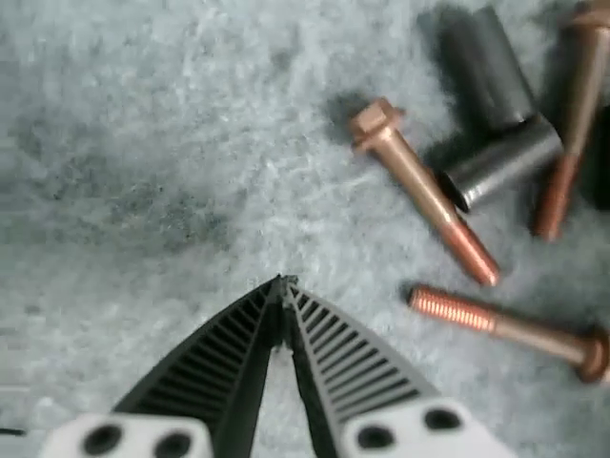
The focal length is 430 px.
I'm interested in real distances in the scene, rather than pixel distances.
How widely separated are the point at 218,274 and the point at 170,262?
1.8 cm

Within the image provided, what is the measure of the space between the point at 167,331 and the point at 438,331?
100mm

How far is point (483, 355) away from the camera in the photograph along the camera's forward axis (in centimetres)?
15.8

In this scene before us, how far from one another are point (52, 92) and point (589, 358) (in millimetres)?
207

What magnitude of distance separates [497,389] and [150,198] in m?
0.145

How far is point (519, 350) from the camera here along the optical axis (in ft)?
0.513

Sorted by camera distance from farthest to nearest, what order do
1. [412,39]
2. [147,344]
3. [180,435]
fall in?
[147,344] > [412,39] > [180,435]

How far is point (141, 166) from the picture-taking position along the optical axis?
0.152 meters

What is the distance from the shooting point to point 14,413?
0.170m

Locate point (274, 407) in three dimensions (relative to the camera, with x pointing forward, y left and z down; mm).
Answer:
(165, 11, 68)

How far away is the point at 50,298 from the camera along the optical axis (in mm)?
161

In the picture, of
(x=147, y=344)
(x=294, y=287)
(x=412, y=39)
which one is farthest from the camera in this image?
(x=147, y=344)

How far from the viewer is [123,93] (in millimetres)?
149

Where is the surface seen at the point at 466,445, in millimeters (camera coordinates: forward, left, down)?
(68, -26, 34)

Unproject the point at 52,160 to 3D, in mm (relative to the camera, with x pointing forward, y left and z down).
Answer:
(154, 90, -24)

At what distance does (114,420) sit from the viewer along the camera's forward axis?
75 millimetres

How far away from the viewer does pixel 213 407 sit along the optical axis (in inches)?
3.24

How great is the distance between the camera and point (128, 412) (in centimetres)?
7.9

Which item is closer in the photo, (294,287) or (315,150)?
(294,287)

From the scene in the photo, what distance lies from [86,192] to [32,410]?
0.298 ft

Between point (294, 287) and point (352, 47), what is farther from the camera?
point (352, 47)
